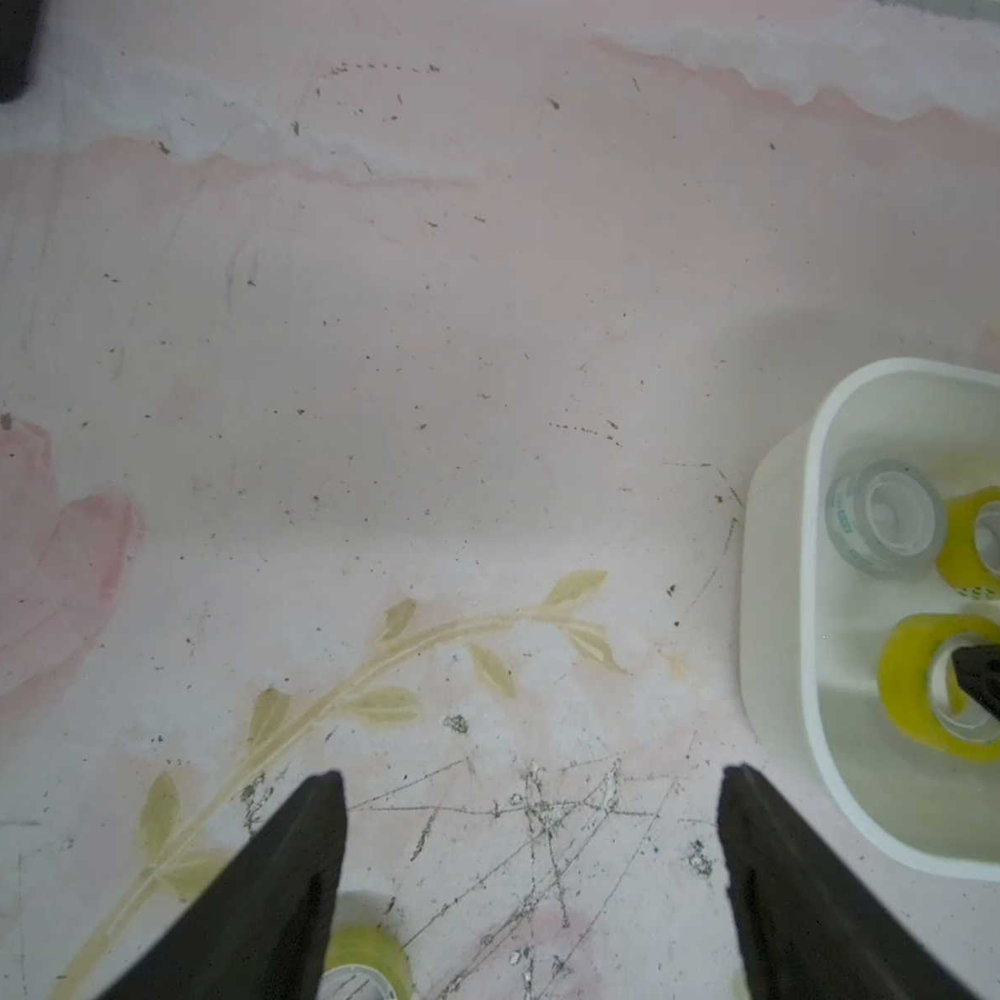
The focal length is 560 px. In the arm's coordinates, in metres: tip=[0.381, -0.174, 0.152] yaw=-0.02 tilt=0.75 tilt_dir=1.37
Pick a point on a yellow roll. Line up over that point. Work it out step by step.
Yellow roll: pixel (995, 564)
Where the gripper would land: (479, 717)
Offset right in the image ≈ 0.237 m
Offset up in the image ≈ 0.059 m
Image right, in the arm's axes = (cos(yaw), sin(yaw)) = (cos(-0.02), sin(-0.02)) = (1.000, -0.020)
Image up, in the arm's axes = (-sin(yaw), cos(yaw)) = (0.020, 1.000)
Move = offset right × image right + offset up × image up = 0.237 × (1.000, -0.020) + 0.059 × (0.020, 1.000) = (0.238, 0.054) m
New position = tip + move = (0.381, -0.174) + (0.238, 0.054) = (0.619, -0.120) m
Length of the move = √(0.238² + 0.054²) = 0.244 m
Lined up before moving (within 0.02 m)? 0.244 ≥ 0.02, so no
